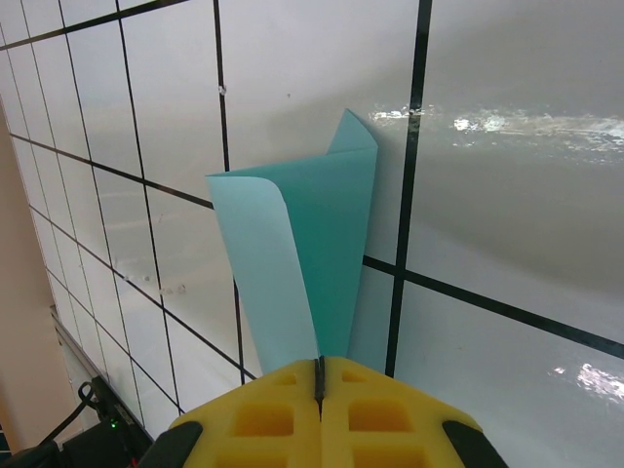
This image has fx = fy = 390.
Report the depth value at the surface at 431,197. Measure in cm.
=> 12.0
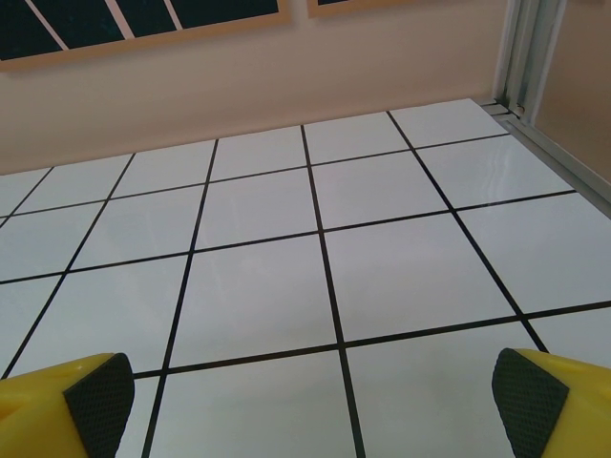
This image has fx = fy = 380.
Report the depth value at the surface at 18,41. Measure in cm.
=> 39.7
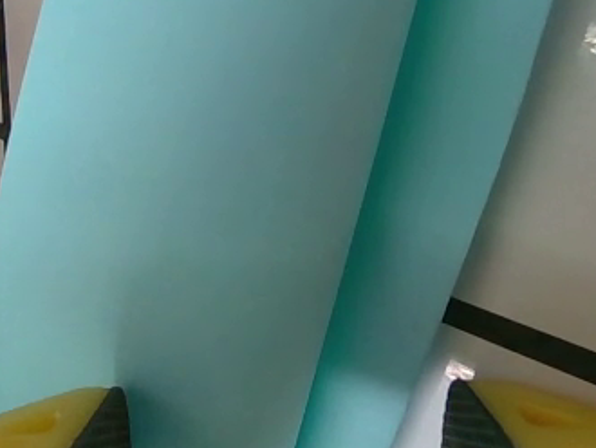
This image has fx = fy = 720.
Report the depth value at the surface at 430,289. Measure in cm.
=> 9.3
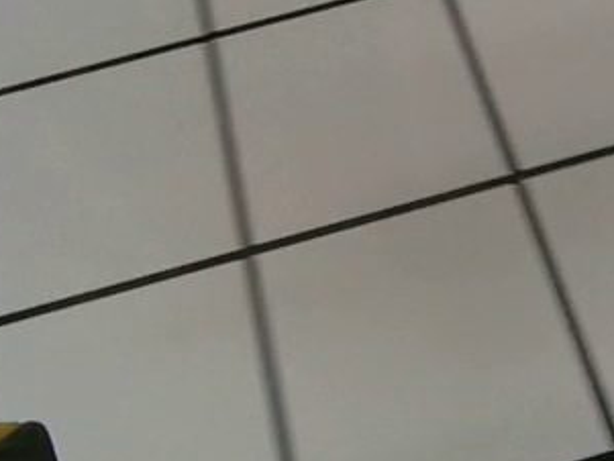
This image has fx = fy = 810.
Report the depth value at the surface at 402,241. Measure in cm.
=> 28.3
